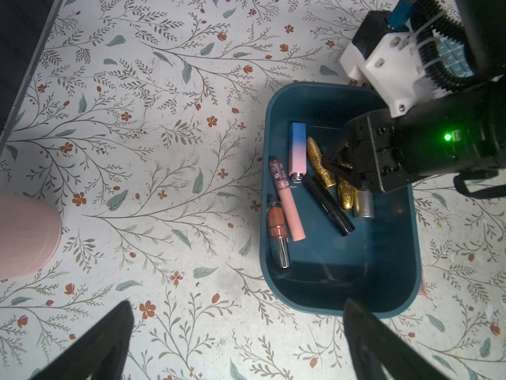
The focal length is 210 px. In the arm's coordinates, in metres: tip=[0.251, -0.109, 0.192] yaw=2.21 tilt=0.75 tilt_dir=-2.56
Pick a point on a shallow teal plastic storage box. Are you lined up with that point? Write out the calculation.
Shallow teal plastic storage box: at (366, 265)
Spot straight below the gripper: (228, 275)
Offset right in the image ≈ 0.176 m
Offset up in the image ≈ 0.011 m
Image right, in the arm's axes = (cos(yaw), sin(yaw)) = (cos(2.21), sin(2.21)) = (-0.597, 0.803)
Image up, in the arm's axes = (-sin(yaw), cos(yaw)) = (-0.803, -0.597)
Move = offset right * image right + offset up * image up = 0.176 * (-0.597, 0.803) + 0.011 * (-0.803, -0.597) = (-0.114, 0.135) m
Goal = tip + move = (0.251, -0.109) + (-0.114, 0.135) = (0.137, 0.026) m
Distance to move = sqrt((-0.114)^2 + 0.135^2) = 0.177 m
Lined up (within 0.02 m)? 0.177 >= 0.02, so no
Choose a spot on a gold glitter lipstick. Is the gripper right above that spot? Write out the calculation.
Gold glitter lipstick: at (315, 162)
Spot straight below the gripper: (228, 275)
Offset right in the image ≈ 0.116 m
Offset up in the image ≈ 0.137 m
Image right, in the arm's axes = (cos(yaw), sin(yaw)) = (cos(2.21), sin(2.21)) = (-0.597, 0.803)
Image up, in the arm's axes = (-sin(yaw), cos(yaw)) = (-0.803, -0.597)
Move = offset right * image right + offset up * image up = 0.116 * (-0.597, 0.803) + 0.137 * (-0.803, -0.597) = (-0.179, 0.011) m
Goal = tip + move = (0.251, -0.109) + (-0.179, 0.011) = (0.072, -0.098) m
Distance to move = sqrt((-0.179)^2 + 0.011^2) = 0.179 m
Lined up (within 0.02 m)? 0.179 >= 0.02, so no
